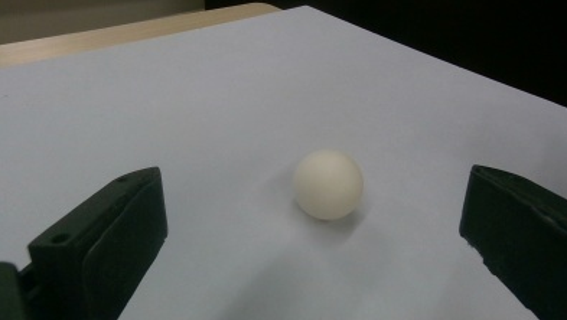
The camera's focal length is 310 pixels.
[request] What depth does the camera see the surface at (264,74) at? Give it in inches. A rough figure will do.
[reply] 12 inches
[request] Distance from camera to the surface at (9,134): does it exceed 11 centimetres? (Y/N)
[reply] Y
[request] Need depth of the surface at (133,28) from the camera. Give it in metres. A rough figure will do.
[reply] 0.40 metres
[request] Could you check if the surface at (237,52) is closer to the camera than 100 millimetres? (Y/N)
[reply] N
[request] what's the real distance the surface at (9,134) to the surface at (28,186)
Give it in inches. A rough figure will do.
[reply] 2 inches
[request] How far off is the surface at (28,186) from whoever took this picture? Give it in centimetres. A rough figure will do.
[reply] 18 centimetres
